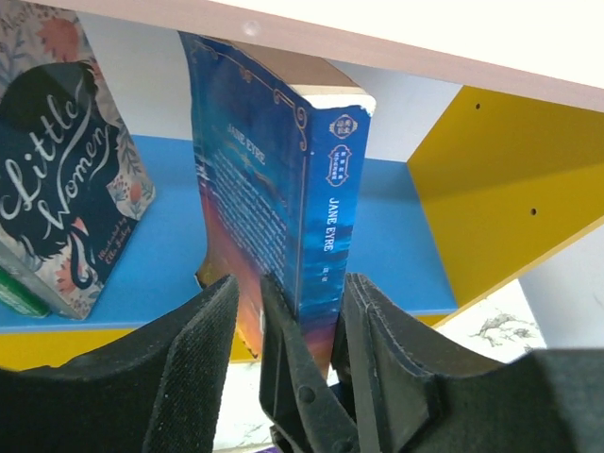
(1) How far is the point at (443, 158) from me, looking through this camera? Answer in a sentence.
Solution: The distance between the lens and the point at (443, 158) is 45.7 cm.
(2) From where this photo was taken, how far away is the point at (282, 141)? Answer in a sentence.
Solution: In this image, the depth of the point at (282, 141) is roughly 18.0 cm.
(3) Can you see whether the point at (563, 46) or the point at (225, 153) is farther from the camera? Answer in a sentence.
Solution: Given the point at (563, 46) and the point at (225, 153), the farther one from the lens is the point at (225, 153).
